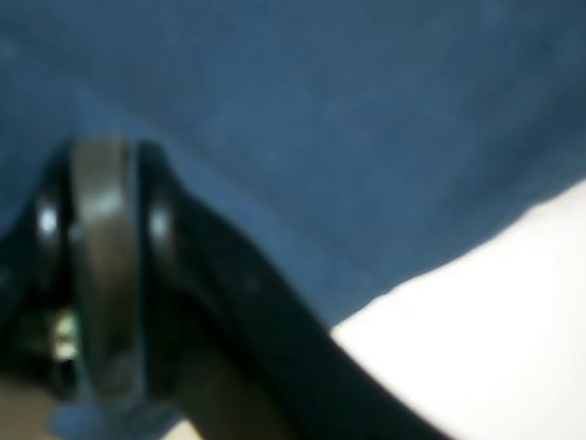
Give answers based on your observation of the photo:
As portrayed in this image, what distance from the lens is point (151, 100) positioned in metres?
0.133

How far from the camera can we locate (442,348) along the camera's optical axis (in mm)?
174

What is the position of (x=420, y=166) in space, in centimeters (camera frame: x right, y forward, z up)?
(2.8, 15.5, 1.2)

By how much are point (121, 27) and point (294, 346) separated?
87 millimetres

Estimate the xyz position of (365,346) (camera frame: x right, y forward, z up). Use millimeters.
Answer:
(17, 168, -33)

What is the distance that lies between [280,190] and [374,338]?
49mm

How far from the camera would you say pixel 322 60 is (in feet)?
0.464

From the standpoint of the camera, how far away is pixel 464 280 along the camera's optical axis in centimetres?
17.0

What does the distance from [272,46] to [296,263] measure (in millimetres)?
51

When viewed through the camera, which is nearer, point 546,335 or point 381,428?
point 381,428

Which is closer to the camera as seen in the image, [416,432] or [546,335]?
[416,432]

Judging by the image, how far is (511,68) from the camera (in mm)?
153

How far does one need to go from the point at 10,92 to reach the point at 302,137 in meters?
0.067

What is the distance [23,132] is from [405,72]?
0.086 metres

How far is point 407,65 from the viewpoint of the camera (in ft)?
0.482

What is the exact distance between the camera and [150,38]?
0.130 m

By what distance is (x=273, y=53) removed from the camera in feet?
0.453

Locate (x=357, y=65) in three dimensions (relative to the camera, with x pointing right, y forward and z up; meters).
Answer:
(0.013, 0.144, 0.034)

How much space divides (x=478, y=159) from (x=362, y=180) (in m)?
0.027

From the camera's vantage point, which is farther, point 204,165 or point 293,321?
point 204,165

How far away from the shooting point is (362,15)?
14.1 cm
